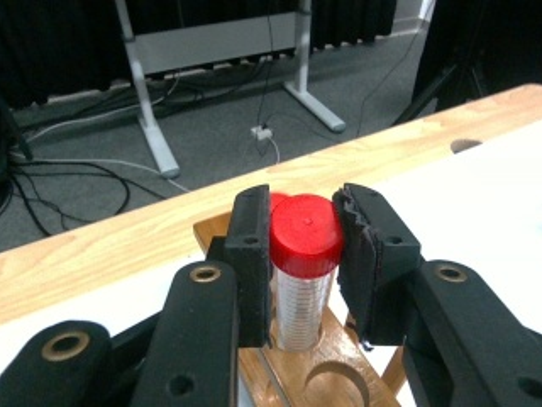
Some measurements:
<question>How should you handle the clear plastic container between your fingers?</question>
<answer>I should hold it upright with a gentle, steady grip so that the thin plastic isn't crushed.</answer>
<question>The surface at (x=365, y=155) is how far from the camera?</question>
<answer>0.43 m</answer>
<question>The surface at (x=524, y=211) or the red-capped tube located at (x=302, y=272): which one is nearer the camera?</question>
<answer>the red-capped tube located at (x=302, y=272)</answer>
<question>Depth to the surface at (x=337, y=139), please.</question>
<answer>1.55 m</answer>
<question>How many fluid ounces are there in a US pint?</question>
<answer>16 US fluid ounces</answer>
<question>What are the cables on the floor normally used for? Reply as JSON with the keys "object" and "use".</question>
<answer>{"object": "cables", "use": "carrying electrical power or signals between devices"}</answer>
<question>Next: the surface at (x=371, y=31) or the surface at (x=522, y=56), which is closer to the camera?</question>
<answer>the surface at (x=522, y=56)</answer>
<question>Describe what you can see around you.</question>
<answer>My two black gripper fingers are around a clear container with a red cap, above a wooden holder with a round hole in it. The holder is on a table with a light wood edge and a white surface. Beyond the table there are cables on a grey floor, a metal stand and black curtains.</answer>
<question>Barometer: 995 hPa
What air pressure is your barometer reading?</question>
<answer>My barometer is reading 995 hPa.</answer>
